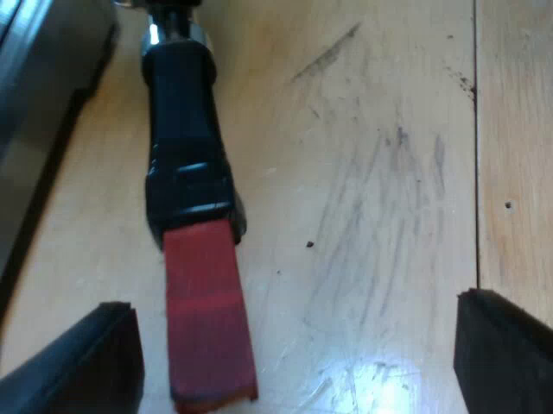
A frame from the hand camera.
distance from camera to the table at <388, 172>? 307 mm or so.
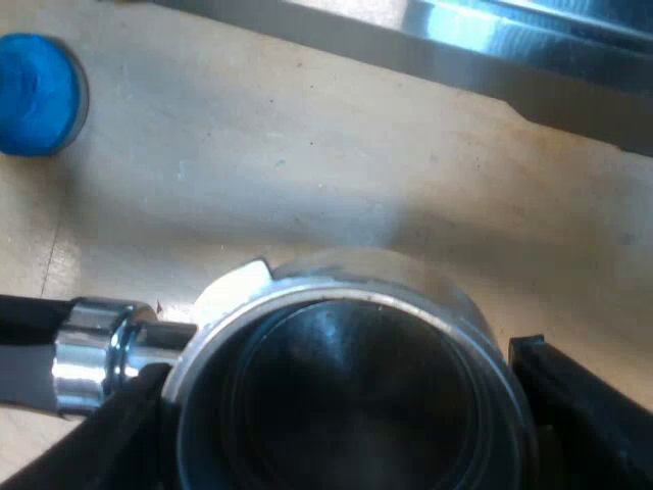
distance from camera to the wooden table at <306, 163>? 250 mm or so.
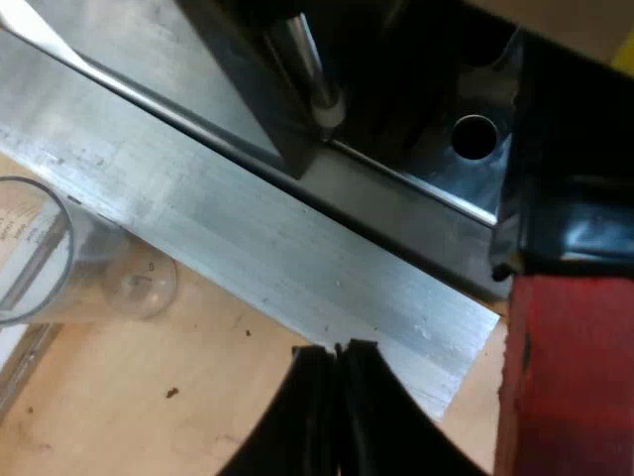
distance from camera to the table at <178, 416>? 299 mm or so.
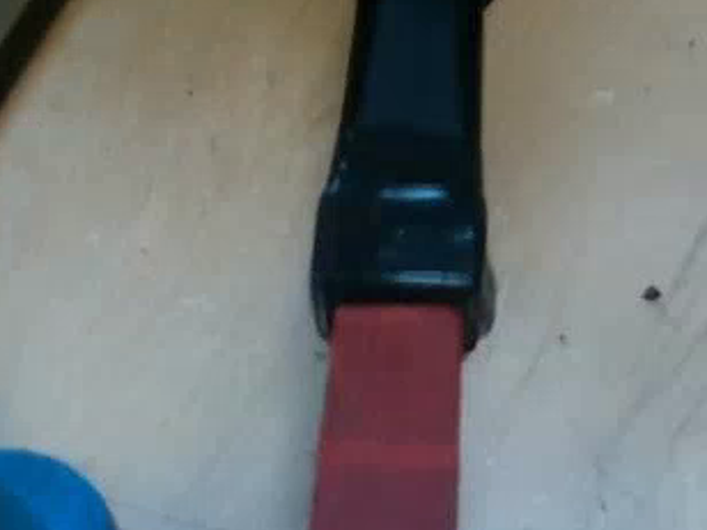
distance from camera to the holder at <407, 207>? 223 mm or so.
